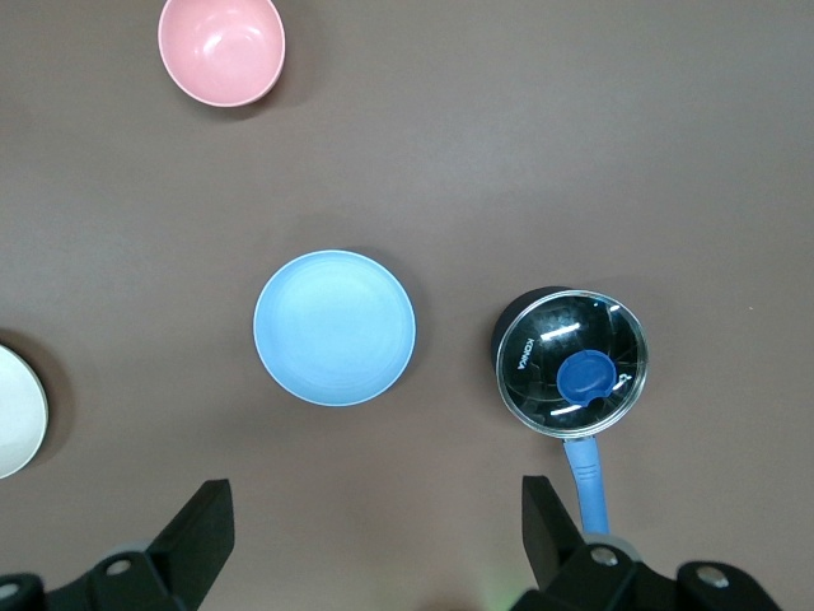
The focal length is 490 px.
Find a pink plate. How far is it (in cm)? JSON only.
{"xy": [221, 47], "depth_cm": 57.1}
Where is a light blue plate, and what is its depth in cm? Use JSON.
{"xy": [335, 318], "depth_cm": 63.2}
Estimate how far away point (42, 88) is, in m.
0.59
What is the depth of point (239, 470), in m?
0.66
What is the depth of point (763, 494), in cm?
65.9
